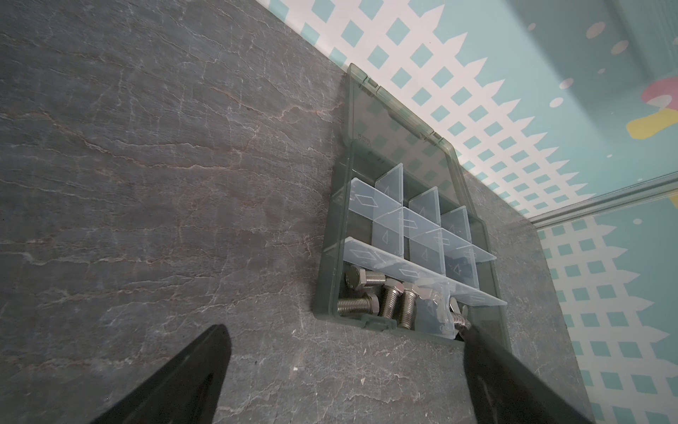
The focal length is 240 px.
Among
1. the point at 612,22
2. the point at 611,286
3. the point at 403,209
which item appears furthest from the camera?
the point at 611,286

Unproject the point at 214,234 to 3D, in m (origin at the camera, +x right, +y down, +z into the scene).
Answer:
(-0.116, 0.025, 0.211)

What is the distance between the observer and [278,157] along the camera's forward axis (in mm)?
280

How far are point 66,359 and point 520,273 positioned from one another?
2.350ft

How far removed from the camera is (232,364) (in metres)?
0.186

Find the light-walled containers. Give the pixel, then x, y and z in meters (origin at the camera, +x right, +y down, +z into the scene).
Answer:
(421, 235), at (0.112, 0.041, 0.339)

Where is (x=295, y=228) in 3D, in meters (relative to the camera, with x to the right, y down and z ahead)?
(-0.053, 0.024, 0.260)

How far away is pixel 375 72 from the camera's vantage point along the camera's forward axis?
465 millimetres

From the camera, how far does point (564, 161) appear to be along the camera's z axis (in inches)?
23.11

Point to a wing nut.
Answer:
(461, 323)

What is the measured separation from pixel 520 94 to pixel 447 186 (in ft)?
0.712

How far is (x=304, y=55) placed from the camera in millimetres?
376

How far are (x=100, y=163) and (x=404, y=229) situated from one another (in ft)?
1.051

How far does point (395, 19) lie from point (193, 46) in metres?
0.310

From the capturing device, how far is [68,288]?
0.498 ft

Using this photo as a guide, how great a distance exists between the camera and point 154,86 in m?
0.227

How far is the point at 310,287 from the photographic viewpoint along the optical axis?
0.246 m

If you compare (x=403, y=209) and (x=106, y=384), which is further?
(x=403, y=209)
